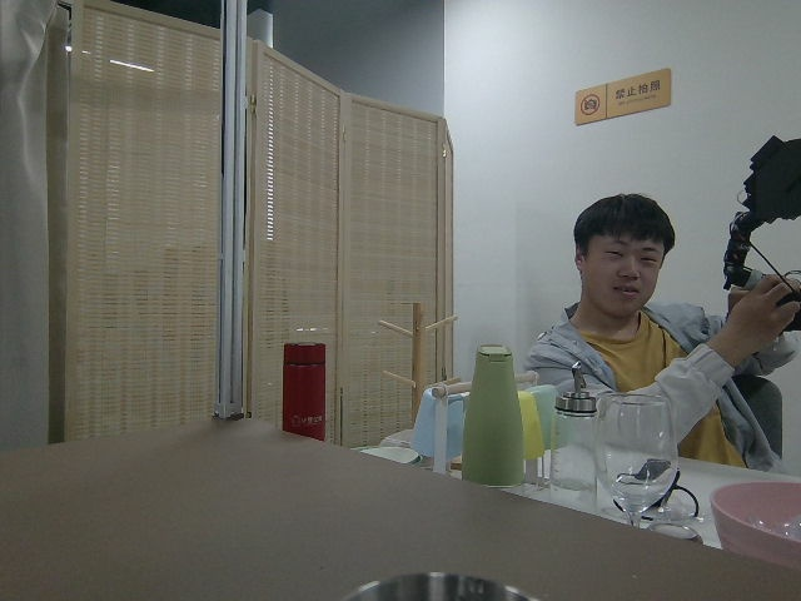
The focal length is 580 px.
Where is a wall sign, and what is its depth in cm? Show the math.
Pixel: (641, 93)
Endpoints: (576, 106), (670, 86)
Apparent size = √((670 - 576)² + (106 - 86)²) = 96 px
True size ≈ 38.2 cm
Depth = focal length · true size / apparent size = 580 · 38.2 / 96 = 230.8 cm
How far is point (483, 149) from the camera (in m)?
2.851
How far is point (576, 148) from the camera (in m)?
2.531
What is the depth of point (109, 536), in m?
0.448
